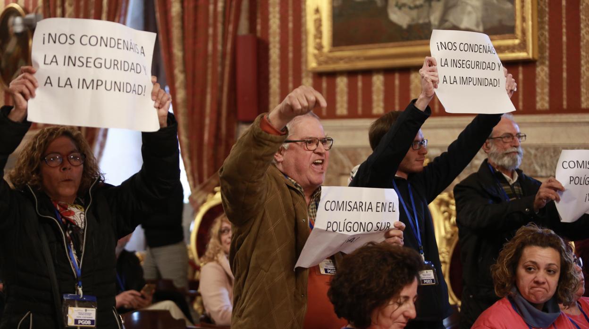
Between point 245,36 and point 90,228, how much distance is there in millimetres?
4646

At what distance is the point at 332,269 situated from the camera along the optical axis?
2.55 meters

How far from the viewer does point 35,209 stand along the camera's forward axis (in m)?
2.49

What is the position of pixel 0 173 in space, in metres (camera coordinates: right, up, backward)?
(-0.94, -0.03, -2.25)

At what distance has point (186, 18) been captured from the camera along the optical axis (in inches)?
288

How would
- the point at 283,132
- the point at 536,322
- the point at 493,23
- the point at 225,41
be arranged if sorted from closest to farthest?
the point at 283,132, the point at 536,322, the point at 493,23, the point at 225,41

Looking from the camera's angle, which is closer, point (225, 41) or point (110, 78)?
point (110, 78)

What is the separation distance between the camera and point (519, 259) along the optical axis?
3.00m

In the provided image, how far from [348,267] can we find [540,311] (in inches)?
44.5

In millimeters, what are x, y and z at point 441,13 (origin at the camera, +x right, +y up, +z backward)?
(1273, 1310, -6113)

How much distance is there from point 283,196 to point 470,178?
1548 millimetres

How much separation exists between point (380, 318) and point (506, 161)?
183 cm

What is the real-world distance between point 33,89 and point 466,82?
1674mm

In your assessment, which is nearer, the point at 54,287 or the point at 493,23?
the point at 54,287

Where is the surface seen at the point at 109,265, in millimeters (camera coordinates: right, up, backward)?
(-679, -372, -2586)

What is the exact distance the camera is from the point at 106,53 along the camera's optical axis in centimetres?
232

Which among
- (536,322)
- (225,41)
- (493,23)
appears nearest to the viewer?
(536,322)

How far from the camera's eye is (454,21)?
19.8 feet

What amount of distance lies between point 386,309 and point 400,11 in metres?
4.57

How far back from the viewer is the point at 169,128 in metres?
2.51

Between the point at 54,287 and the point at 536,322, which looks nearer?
the point at 54,287

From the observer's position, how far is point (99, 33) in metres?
2.32

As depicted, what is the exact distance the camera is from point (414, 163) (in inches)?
120
